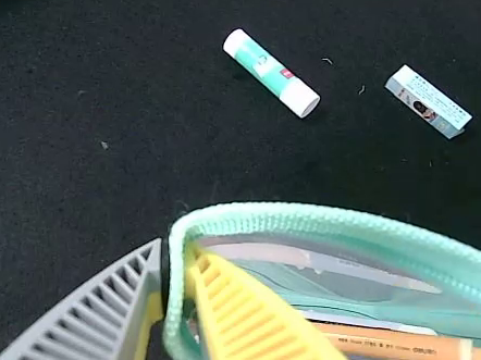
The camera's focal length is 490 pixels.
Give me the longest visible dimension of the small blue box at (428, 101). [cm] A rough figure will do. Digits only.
5
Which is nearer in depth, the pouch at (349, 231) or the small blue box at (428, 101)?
pouch
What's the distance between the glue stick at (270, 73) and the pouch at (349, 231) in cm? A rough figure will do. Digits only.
18
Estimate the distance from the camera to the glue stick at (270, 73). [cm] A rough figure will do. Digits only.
30
